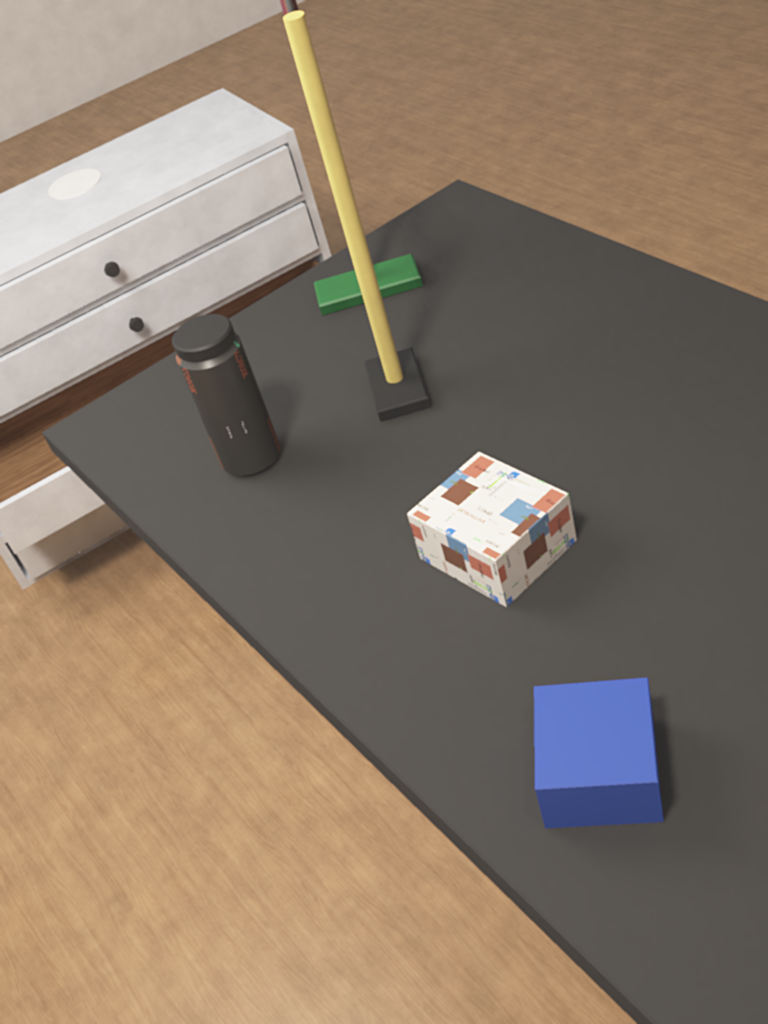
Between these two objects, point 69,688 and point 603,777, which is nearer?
point 603,777

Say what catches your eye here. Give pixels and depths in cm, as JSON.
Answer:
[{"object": "box", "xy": [596, 754], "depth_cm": 79.6}]

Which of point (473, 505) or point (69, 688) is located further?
point (69, 688)

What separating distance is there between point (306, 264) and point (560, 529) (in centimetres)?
155.5

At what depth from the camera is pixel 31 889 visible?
1.870 m

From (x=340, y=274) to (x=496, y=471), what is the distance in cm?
45.5

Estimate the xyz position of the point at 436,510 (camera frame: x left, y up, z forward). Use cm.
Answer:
(-4.3, 0.1, 99.1)

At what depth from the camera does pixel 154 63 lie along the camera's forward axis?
4.248 metres

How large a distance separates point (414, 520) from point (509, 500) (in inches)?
3.13

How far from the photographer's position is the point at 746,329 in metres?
1.157

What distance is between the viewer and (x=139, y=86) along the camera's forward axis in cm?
418.4

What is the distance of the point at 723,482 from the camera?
101.7cm

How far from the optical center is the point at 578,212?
2933mm

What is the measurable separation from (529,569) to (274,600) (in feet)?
0.728

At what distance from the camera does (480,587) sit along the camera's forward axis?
0.983 meters

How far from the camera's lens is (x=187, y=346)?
42.21 inches

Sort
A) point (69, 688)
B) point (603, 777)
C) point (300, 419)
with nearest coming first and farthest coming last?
1. point (603, 777)
2. point (300, 419)
3. point (69, 688)

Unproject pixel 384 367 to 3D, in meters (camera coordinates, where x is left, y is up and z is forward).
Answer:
(0.000, 0.141, 1.190)
